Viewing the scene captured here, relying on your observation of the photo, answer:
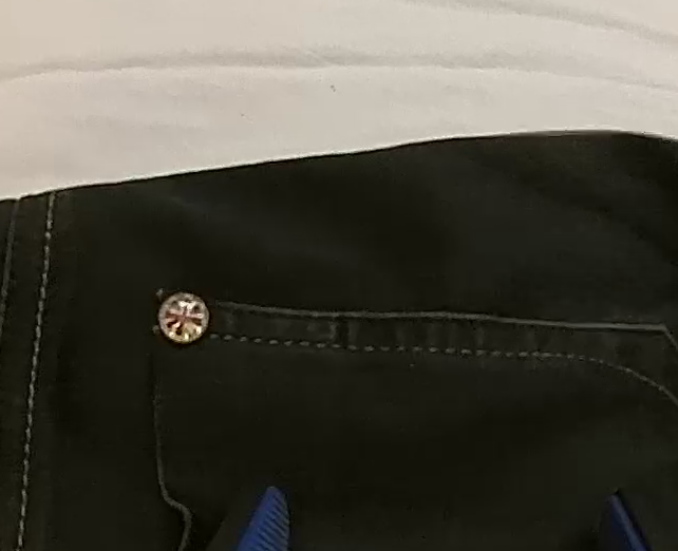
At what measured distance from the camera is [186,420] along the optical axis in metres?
0.143

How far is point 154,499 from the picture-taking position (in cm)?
13.3

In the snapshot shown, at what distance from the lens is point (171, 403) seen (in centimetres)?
14.5

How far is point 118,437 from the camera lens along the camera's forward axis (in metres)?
0.141

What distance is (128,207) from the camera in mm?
174

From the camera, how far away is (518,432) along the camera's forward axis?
14.4 centimetres

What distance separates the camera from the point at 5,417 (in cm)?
14.0

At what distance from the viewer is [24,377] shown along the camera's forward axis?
0.479 ft

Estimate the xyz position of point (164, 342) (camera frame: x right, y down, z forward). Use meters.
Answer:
(-0.042, 0.015, 0.153)
